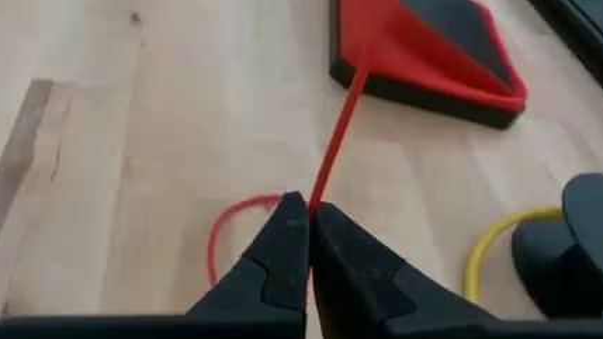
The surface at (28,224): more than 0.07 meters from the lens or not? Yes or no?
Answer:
Yes
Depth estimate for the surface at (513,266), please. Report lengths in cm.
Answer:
20.5 centimeters
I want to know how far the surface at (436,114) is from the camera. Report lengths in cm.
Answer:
25.9 centimeters
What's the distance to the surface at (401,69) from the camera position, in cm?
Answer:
24.1 centimeters
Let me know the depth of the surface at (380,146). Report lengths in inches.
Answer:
9.0 inches
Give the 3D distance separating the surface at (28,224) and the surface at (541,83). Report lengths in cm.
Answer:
31.6 centimeters
